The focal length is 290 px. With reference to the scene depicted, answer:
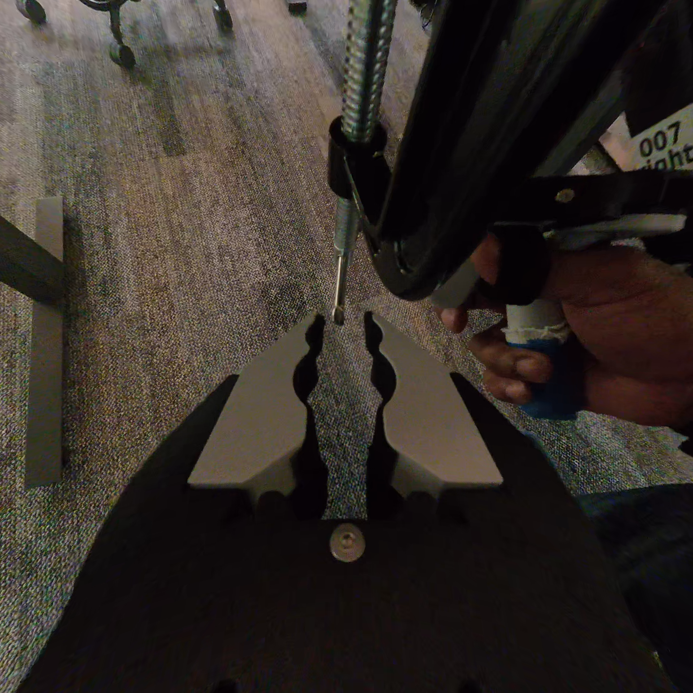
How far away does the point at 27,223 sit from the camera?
0.76 metres

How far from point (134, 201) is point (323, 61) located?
904 millimetres

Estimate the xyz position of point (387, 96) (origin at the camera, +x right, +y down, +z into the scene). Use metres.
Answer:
(0.151, -0.925, 1.078)

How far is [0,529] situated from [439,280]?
88.5 cm

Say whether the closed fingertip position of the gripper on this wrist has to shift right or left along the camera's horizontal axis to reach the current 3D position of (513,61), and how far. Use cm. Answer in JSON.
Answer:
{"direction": "right", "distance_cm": 2.2}

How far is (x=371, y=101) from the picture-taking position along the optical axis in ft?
0.31

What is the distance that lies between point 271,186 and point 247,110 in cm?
34.1

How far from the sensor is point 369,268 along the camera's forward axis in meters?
0.82

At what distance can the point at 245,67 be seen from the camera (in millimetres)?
1057

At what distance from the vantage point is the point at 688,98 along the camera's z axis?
0.415 ft

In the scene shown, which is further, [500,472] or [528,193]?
[528,193]

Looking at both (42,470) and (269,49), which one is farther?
(269,49)

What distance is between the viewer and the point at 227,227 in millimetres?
816

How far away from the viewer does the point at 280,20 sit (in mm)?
1177

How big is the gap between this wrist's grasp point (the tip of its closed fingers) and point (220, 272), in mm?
721

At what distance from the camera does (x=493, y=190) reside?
1.92 inches

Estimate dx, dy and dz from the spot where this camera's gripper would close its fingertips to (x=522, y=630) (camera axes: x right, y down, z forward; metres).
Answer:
(0.025, 0.056, -0.111)

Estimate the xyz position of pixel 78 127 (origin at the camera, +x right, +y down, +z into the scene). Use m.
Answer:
(-0.813, -0.664, 0.883)

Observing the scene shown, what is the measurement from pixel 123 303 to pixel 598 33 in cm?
89.2

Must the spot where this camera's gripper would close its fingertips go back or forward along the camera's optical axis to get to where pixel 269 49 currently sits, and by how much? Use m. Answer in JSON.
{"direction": "forward", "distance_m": 0.952}

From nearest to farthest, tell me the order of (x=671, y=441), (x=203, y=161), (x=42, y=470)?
(x=42, y=470), (x=671, y=441), (x=203, y=161)

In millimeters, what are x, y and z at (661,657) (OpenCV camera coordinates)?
(245, 242, 226)

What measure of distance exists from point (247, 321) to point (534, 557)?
74.1cm

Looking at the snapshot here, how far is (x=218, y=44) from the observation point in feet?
3.56

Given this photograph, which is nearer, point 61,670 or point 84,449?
point 61,670

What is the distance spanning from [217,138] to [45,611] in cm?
120.4

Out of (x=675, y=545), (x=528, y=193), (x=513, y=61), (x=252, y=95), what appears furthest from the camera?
(x=252, y=95)
